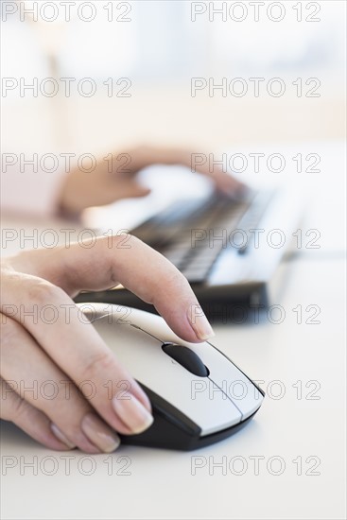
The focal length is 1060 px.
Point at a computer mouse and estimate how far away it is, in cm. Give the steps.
Pixel: (176, 380)
Endpoints: (79, 304), (234, 431)
Apparent size = sqrt((234 - 79)^2 + (431 - 304)^2) = 200 px
Real size: about 9.0 cm
Depth = focal length * real size / apparent size = 1060 * 9.0 / 200 = 47.7 cm
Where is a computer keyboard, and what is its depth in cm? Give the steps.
Pixel: (220, 250)
Endpoints: (75, 299), (300, 219)
Apparent size = sqrt((300 - 75)^2 + (299 - 219)^2) = 239 px
Real size: about 15.1 cm
Depth = focal length * real size / apparent size = 1060 * 15.1 / 239 = 67.0 cm
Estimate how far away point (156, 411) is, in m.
0.458
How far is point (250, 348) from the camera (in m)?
0.560
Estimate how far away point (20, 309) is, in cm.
48.4
